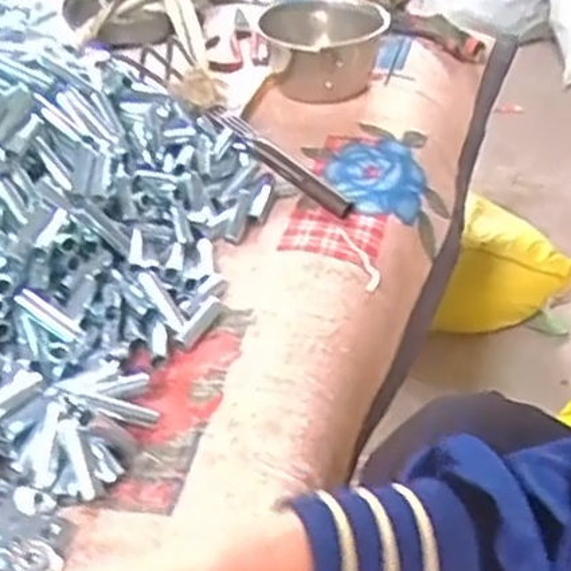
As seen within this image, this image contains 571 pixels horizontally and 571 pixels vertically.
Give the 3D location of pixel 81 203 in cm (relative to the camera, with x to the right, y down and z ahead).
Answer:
(-13.1, -5.2, 55.1)

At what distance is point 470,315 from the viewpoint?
1343mm

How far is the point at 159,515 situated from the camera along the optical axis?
0.424 m

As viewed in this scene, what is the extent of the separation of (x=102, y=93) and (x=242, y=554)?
1.484ft

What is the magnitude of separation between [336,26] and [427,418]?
0.470 meters

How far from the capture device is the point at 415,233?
2.192 ft

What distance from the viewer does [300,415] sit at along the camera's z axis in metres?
0.474

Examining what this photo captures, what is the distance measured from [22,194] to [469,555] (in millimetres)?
374

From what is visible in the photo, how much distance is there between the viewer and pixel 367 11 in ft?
2.626

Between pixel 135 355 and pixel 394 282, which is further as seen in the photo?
pixel 394 282

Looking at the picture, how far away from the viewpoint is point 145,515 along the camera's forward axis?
425 millimetres

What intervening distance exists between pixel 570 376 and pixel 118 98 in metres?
0.839

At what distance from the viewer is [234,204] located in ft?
2.154

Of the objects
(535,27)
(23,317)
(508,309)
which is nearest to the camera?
(23,317)

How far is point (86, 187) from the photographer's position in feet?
1.841

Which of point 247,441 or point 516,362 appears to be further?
point 516,362

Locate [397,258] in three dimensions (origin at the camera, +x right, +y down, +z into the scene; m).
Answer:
(0.083, -0.020, 0.633)

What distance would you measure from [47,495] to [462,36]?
0.677 m

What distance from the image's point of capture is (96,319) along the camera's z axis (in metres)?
0.523

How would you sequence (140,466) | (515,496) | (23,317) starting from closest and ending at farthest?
(515,496) → (140,466) → (23,317)

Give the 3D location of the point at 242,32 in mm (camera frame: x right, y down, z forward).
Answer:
(-45, -267, 910)

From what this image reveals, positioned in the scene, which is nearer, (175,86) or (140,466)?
(140,466)

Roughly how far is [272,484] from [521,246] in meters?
0.946
